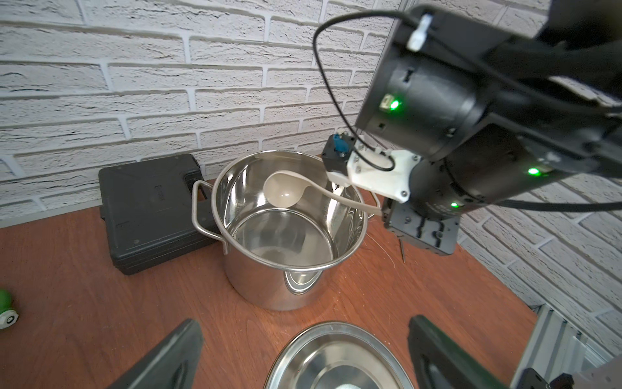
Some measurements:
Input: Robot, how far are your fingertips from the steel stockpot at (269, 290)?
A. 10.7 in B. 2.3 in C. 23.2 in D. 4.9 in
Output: A
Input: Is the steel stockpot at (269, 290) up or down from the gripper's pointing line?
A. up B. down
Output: B
